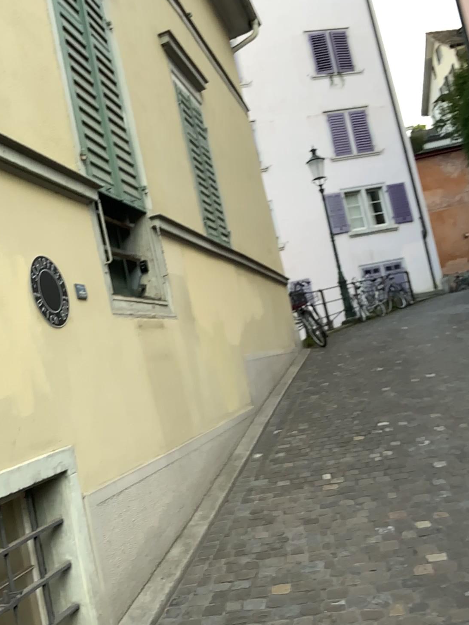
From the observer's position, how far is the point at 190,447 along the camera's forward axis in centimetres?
460

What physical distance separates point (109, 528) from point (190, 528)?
3.22ft

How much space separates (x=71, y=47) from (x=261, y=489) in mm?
3096

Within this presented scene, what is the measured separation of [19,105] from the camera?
11.0 ft

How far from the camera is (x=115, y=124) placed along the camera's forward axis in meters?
4.93

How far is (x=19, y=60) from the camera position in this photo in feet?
11.5

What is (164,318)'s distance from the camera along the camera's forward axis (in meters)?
4.67

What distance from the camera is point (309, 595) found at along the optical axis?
3.04m

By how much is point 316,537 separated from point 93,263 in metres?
1.89

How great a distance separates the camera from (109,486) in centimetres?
332

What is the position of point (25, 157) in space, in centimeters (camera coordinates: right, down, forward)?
(-99, -73, 322)

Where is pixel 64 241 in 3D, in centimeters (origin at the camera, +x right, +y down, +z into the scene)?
(-87, -37, 352)

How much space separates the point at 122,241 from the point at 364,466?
2.21m

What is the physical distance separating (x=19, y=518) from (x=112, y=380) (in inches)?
38.3

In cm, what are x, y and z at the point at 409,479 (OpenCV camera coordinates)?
(105, 101, 422)

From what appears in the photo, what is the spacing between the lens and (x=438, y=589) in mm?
2885

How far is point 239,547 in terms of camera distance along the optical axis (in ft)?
12.1
